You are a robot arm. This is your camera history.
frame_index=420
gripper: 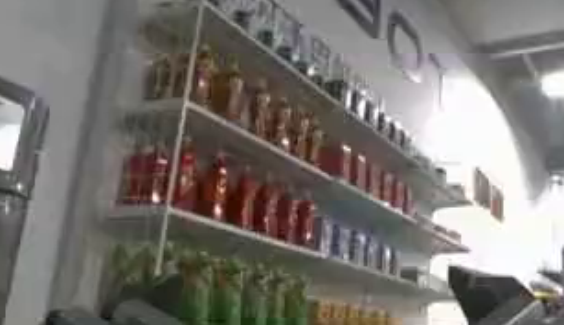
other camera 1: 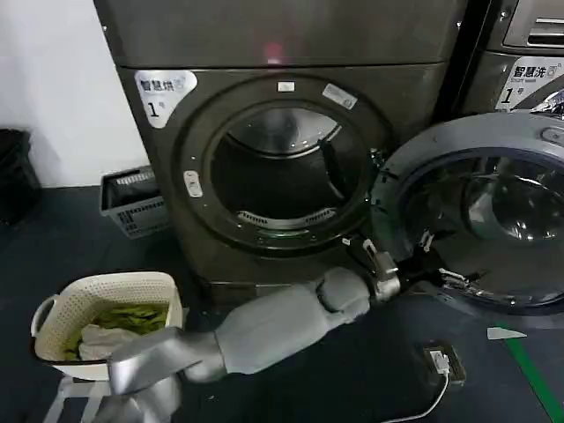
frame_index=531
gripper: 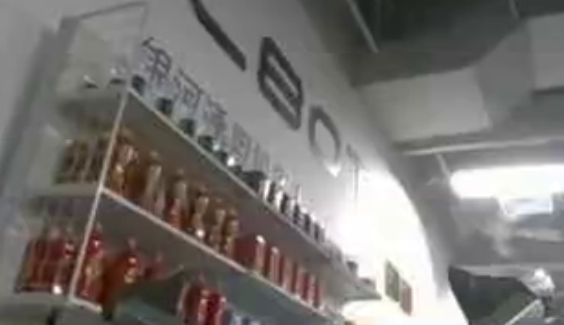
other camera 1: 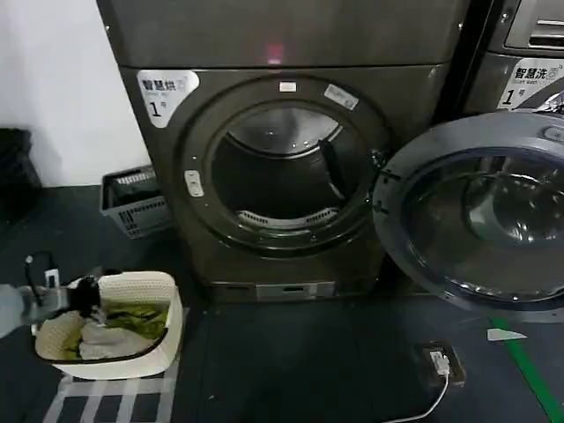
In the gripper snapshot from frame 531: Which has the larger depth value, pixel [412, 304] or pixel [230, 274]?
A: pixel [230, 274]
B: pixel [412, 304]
B
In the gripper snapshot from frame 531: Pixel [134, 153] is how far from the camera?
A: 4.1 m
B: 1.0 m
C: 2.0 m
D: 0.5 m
C
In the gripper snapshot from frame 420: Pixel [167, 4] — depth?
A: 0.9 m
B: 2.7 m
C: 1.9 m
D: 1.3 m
C
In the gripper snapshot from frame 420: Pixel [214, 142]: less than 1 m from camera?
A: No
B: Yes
A
